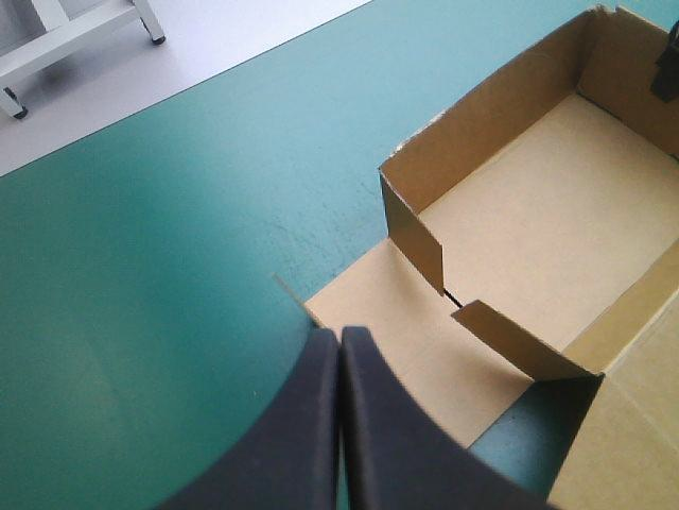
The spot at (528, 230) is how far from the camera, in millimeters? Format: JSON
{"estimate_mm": 514}
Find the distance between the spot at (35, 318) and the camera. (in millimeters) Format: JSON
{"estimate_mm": 558}
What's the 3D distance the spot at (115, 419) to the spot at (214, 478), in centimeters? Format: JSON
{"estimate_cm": 48.6}
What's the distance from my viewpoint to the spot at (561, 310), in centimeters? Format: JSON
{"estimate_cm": 47.4}
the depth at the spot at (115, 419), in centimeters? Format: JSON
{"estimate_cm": 48.9}
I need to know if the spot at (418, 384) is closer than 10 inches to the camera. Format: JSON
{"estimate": false}
